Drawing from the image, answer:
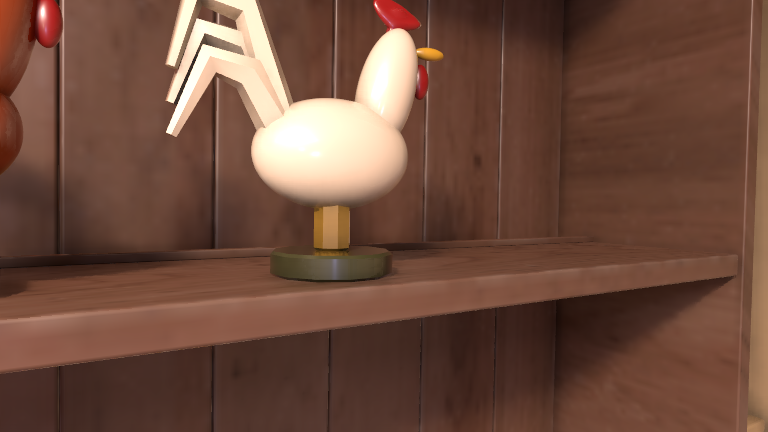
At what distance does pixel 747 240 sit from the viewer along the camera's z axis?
0.427 meters

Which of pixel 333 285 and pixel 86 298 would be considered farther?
pixel 333 285

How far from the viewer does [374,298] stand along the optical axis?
0.776ft

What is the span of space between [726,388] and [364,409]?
0.307 meters

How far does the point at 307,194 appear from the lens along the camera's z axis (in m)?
0.255

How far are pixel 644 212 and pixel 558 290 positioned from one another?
0.807 feet

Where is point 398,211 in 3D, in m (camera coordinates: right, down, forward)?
(0.013, -0.004, 0.460)

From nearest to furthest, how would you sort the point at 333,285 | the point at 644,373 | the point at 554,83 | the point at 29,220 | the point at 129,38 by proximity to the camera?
the point at 333,285, the point at 29,220, the point at 129,38, the point at 644,373, the point at 554,83

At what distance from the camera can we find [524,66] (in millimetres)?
541

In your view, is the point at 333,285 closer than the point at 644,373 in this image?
Yes

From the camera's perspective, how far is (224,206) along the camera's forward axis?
37.7cm

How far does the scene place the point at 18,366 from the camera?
0.165 m

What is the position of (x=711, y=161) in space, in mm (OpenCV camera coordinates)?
(283, -47, 447)

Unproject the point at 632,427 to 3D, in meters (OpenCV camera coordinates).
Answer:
(0.244, 0.208, 0.508)

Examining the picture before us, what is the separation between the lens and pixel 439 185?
484 millimetres

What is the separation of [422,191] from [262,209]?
0.152m

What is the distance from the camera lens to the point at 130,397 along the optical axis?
1.139ft

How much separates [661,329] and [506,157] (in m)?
0.219

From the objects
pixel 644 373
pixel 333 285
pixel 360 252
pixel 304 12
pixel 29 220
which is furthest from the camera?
pixel 644 373

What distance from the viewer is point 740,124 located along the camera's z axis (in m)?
0.428

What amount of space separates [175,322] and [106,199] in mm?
186

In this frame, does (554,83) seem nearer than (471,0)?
No

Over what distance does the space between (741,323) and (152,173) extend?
1.556 feet
